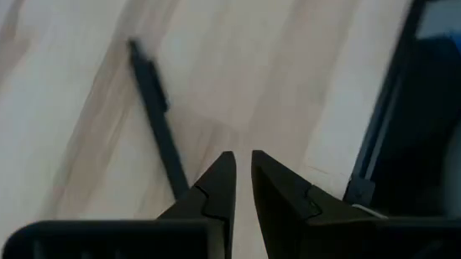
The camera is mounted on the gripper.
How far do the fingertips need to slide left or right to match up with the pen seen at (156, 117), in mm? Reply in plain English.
The left/right displacement of the pen seen at (156, 117) relative to the tool tip is 41 mm to the left.
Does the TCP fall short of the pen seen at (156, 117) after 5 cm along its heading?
no
